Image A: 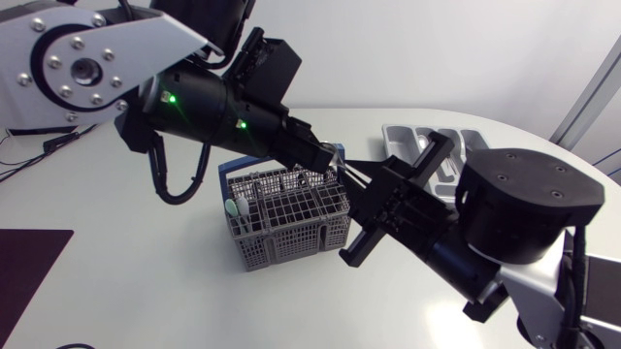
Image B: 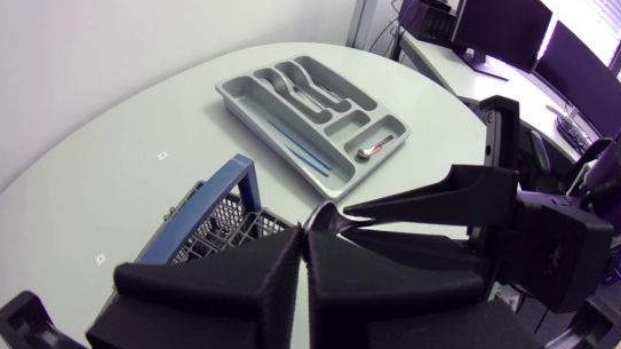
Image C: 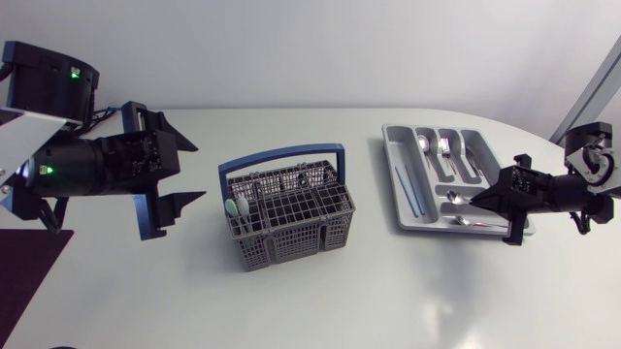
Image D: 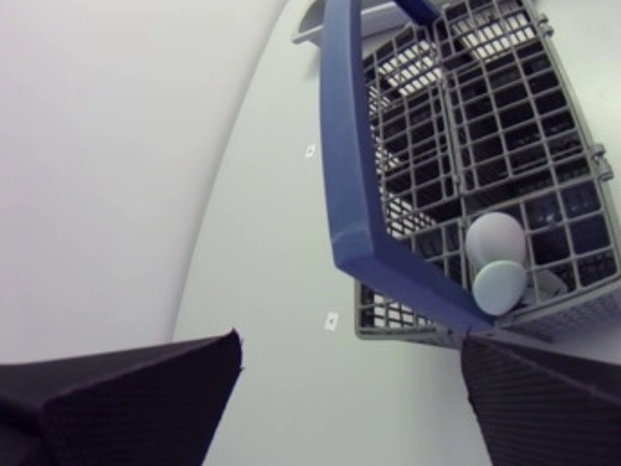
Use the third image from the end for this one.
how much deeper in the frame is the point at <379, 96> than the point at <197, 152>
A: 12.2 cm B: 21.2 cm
B
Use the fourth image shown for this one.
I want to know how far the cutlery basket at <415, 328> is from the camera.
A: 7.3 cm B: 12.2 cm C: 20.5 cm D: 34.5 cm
C
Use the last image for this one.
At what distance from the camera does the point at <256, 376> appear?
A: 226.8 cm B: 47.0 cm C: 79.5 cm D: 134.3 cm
B
